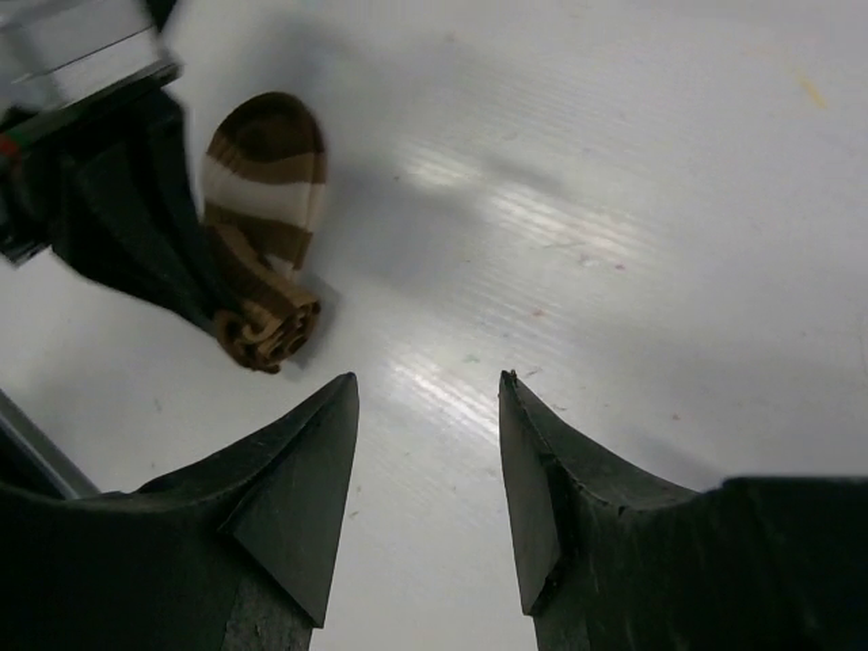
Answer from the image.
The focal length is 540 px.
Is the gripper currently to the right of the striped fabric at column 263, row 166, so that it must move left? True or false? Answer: True
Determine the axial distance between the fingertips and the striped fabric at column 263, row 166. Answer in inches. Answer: 7.0
